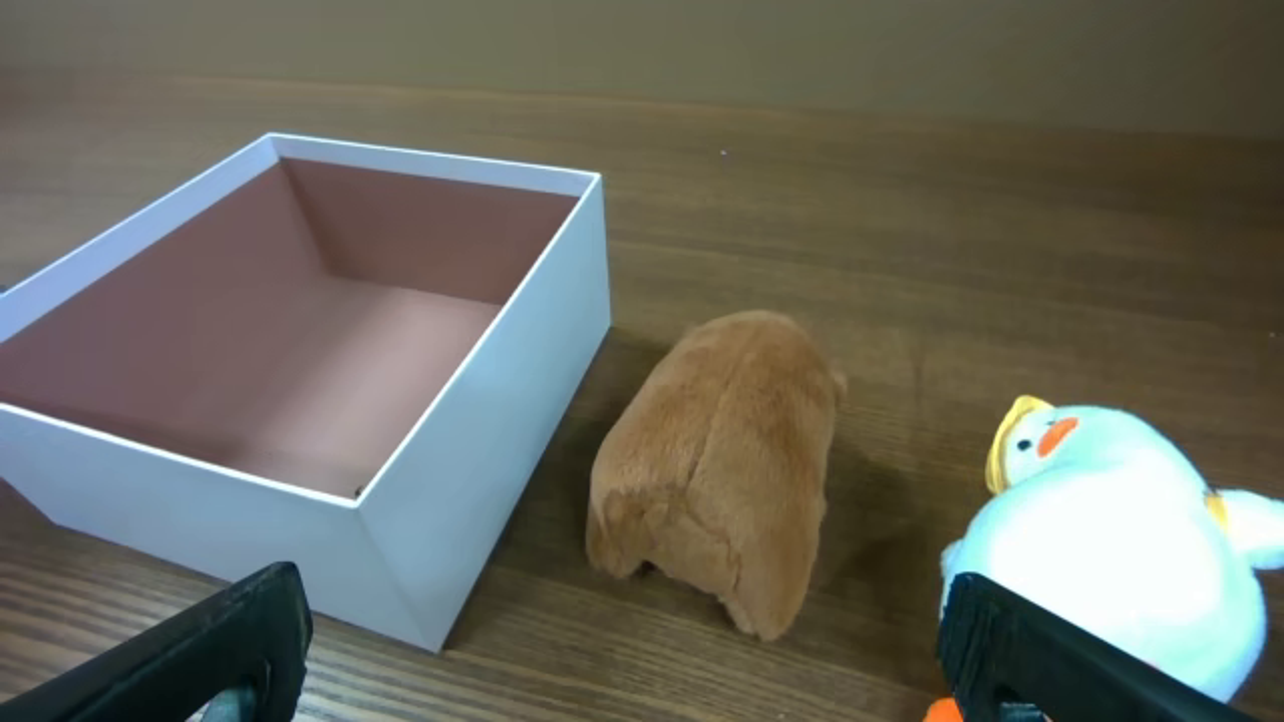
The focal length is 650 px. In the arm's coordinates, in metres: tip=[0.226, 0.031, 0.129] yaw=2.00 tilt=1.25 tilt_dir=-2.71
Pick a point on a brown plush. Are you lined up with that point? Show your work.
Brown plush: pixel (707, 500)
Where the gripper would land if lowered straight down: below the picture
Gap right in the picture: about 0.020 m
Gap up in the picture: about 0.069 m
Picture right, in the arm's axes = (cos(yaw), sin(yaw)) = (cos(2.00), sin(2.00)) = (-0.416, 0.909)
Picture up, in the arm's axes = (-sin(yaw), cos(yaw)) = (-0.909, -0.416)
Move = gap right * picture right + gap up * picture up = 0.020 * (-0.416, 0.909) + 0.069 * (-0.909, -0.416) = (-0.071, -0.011) m
New position = tip + move = (0.226, 0.031) + (-0.071, -0.011) = (0.155, 0.020) m
Length of the move = sqrt((-0.071)^2 + (-0.011)^2) = 0.072 m
Lined up (within 0.02 m)? 0.072 >= 0.02, so no
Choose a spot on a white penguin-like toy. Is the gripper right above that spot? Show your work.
White penguin-like toy: pixel (1130, 548)
Where the gripper would land if lowered straight down: below the picture
Gap right in the picture: about 0.127 m
Gap up in the picture: about 0.043 m
Picture right, in the arm's axes = (cos(yaw), sin(yaw)) = (cos(2.00), sin(2.00)) = (-0.416, 0.909)
Picture up, in the arm's axes = (-sin(yaw), cos(yaw)) = (-0.909, -0.416)
Move = gap right * picture right + gap up * picture up = 0.127 * (-0.416, 0.909) + 0.043 * (-0.909, -0.416) = (-0.092, 0.098) m
New position = tip + move = (0.226, 0.031) + (-0.092, 0.098) = (0.134, 0.129) m
Length of the move = sqrt((-0.092)^2 + 0.098^2) = 0.134 m
Lined up (within 0.02 m)? 0.134 >= 0.02, so no
